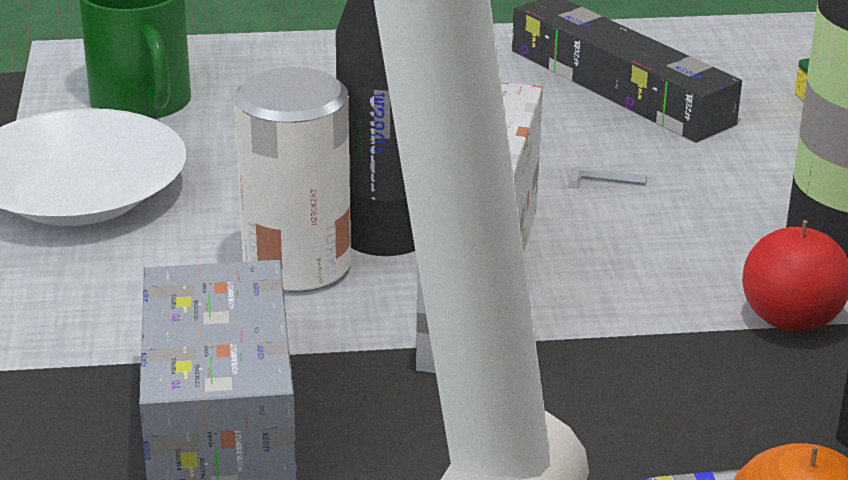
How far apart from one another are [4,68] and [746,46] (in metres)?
1.61

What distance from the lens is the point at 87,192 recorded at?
1112 mm

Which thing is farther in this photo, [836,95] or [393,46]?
[836,95]

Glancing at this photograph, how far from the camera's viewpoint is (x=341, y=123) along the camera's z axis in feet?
3.20

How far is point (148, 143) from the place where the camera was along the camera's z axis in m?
1.15

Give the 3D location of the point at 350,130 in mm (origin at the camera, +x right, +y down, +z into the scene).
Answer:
(-44, -66, 1020)

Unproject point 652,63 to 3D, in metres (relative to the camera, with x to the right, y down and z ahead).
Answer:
(0.163, -0.126, 1.211)

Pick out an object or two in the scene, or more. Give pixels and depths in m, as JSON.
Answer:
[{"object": "hex key", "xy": [604, 176], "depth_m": 1.137}, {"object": "mug", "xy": [136, 55], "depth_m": 1.181}]

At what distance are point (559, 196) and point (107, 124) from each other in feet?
1.03

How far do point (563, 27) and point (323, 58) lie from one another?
18.5 centimetres

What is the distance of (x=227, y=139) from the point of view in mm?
1185

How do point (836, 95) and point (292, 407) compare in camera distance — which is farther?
point (836, 95)

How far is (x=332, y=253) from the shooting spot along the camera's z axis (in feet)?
3.32

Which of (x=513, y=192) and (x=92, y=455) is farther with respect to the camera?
(x=92, y=455)

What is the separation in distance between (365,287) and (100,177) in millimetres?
219

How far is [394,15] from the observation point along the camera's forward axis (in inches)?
22.70

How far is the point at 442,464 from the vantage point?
0.88 m

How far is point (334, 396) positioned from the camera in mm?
933
